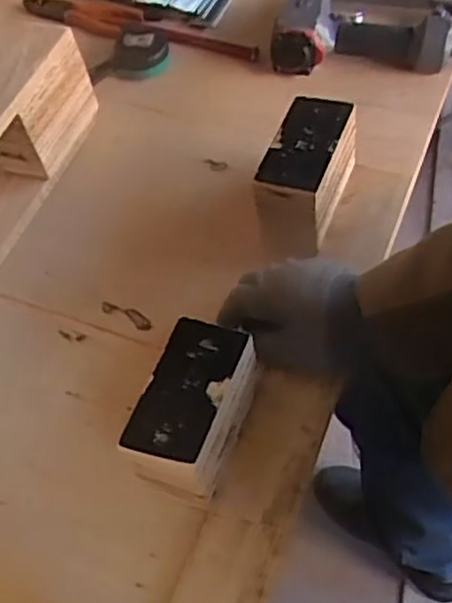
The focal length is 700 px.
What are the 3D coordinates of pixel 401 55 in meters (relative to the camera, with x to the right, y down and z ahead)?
(0.204, -0.286, 0.835)

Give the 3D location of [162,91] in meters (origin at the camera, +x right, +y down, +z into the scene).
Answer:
(-0.076, -0.249, 0.847)

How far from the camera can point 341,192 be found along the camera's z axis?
699 millimetres

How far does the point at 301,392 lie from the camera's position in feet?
1.913

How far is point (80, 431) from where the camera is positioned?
0.604 metres

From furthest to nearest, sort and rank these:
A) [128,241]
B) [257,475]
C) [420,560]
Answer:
[420,560] → [128,241] → [257,475]

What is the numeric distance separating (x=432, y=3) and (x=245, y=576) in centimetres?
71.1

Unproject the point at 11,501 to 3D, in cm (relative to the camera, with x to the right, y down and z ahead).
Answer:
(-17.9, 16.7, 57.0)

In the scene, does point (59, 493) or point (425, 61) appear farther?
point (425, 61)

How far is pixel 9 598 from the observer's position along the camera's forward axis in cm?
52.0

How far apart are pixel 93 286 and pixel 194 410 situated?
0.236 m

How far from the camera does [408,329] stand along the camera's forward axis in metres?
0.550

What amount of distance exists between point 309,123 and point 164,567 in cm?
41.6

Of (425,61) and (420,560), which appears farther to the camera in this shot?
(420,560)

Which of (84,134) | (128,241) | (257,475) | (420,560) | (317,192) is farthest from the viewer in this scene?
(420,560)

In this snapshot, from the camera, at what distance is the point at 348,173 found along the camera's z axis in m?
0.711

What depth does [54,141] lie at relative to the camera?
76.0 cm

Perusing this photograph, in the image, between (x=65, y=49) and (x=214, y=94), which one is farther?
(x=214, y=94)

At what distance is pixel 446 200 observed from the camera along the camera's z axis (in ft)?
5.126

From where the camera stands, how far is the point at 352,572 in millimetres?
1076

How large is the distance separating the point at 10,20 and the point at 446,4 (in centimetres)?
56.1

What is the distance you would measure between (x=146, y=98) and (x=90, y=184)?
0.496ft

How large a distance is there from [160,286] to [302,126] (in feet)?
0.664
